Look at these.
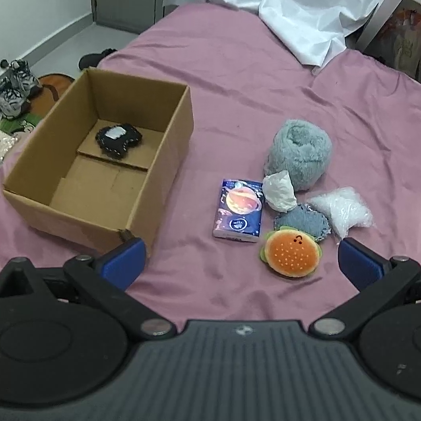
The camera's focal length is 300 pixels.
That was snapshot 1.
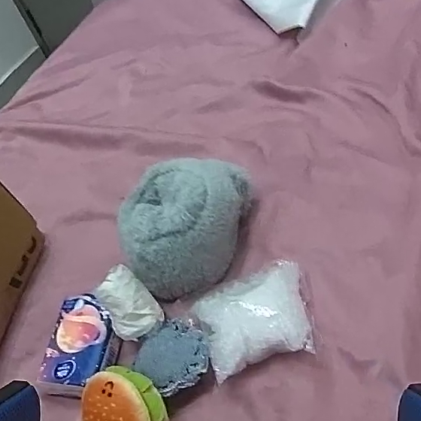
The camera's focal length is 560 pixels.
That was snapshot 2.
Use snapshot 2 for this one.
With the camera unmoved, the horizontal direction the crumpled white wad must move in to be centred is right.
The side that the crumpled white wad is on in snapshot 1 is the right.
